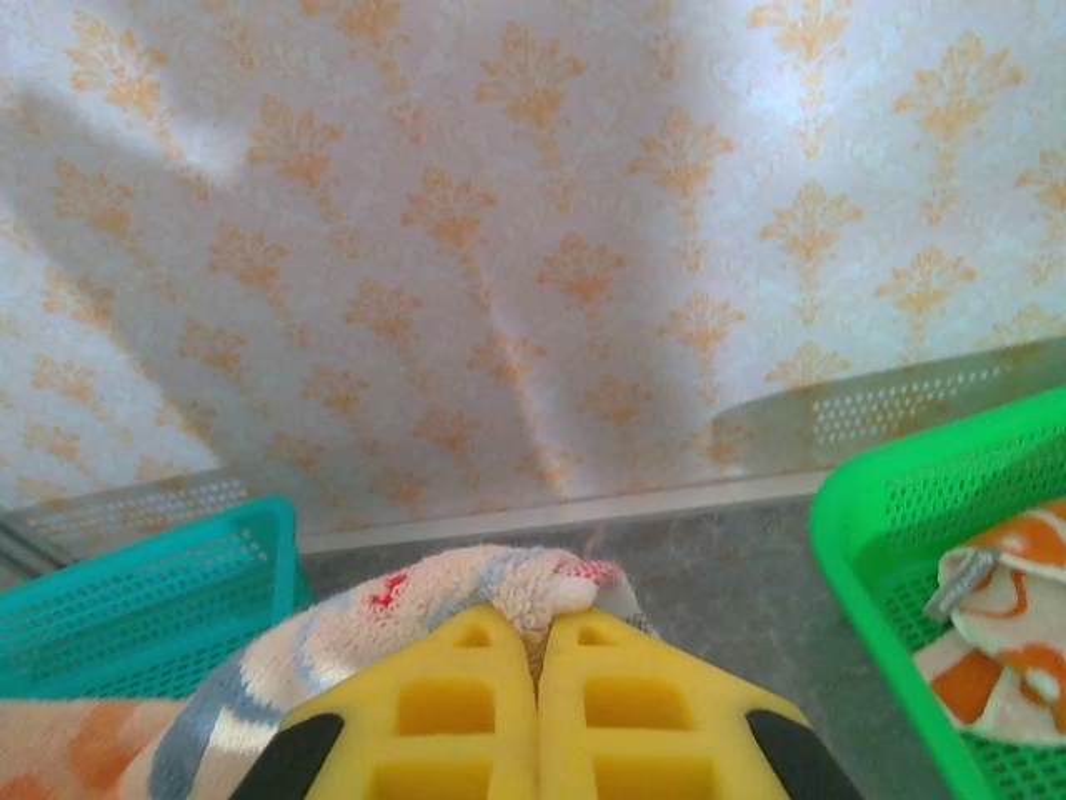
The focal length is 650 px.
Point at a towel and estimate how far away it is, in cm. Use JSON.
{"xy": [993, 670], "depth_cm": 38.5}
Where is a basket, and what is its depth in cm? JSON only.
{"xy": [911, 499], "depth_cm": 42.7}
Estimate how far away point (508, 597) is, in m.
0.088
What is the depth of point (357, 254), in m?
0.424
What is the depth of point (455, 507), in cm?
61.2
